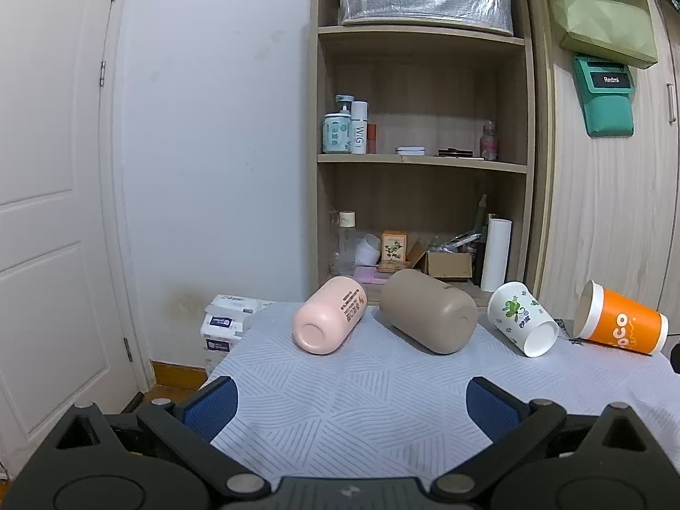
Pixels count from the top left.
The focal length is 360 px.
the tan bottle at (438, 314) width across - 71 millimetres
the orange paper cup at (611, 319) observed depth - 369 millimetres
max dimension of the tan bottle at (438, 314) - 120 millimetres
